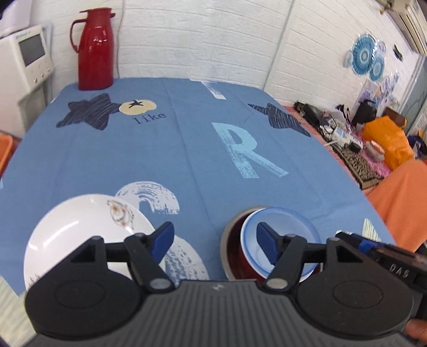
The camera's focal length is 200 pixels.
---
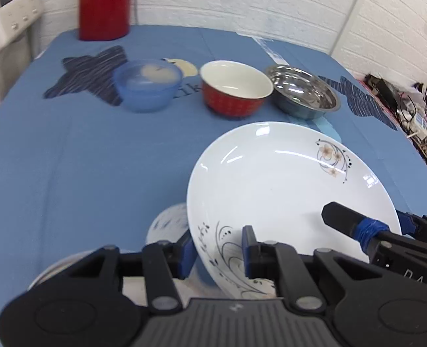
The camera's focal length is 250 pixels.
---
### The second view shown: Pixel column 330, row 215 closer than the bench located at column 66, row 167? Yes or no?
yes

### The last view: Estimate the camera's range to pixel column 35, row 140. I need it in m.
0.266 meters

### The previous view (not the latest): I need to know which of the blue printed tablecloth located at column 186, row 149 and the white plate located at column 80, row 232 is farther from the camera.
the blue printed tablecloth

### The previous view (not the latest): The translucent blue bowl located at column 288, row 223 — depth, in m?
0.253 meters

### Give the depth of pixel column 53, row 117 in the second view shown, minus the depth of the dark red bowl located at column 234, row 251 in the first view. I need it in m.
0.076 meters

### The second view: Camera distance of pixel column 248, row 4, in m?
0.585 meters

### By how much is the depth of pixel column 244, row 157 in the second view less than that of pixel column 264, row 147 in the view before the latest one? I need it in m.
0.279 meters

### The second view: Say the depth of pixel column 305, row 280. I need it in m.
0.069 meters

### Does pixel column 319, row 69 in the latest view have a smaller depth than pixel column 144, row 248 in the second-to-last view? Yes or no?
no

